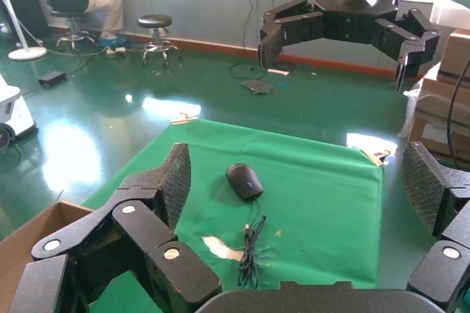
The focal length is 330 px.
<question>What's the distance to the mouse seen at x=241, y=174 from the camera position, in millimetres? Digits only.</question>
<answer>740</answer>
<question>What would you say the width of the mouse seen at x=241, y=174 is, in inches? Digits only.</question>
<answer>2.3</answer>
